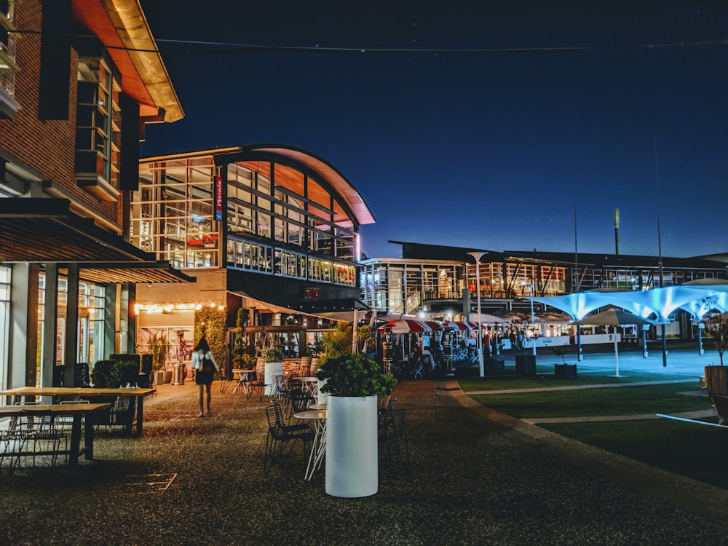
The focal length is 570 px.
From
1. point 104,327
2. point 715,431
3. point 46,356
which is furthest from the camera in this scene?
point 104,327

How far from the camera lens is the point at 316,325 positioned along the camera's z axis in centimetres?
2809

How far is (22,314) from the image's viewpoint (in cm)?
1150

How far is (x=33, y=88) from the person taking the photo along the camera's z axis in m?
10.6

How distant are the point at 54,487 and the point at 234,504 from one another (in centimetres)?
232

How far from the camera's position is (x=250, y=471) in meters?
7.26

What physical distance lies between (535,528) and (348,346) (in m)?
10.7

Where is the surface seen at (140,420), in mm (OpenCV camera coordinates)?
(-3929, 2587, 10023)

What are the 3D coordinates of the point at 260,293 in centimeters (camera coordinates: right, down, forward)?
(-459, 89, 2544)

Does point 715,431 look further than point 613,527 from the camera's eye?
Yes

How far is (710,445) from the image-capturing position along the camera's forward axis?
8336mm

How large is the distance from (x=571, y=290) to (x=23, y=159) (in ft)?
163

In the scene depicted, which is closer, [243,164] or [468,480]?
[468,480]

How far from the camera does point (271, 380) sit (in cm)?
1647

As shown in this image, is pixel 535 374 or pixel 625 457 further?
pixel 535 374

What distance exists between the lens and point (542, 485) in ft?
21.1

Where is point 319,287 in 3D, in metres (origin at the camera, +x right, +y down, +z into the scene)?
(-2.49, 0.83, 31.75)

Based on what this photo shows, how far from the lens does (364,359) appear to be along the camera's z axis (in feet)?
22.0

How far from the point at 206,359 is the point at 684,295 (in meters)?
19.2

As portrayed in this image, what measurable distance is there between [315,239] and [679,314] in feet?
141

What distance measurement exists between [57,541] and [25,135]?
316 inches

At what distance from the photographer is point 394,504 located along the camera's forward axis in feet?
19.2

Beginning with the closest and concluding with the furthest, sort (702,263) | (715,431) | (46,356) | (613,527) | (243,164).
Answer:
(613,527), (715,431), (46,356), (243,164), (702,263)
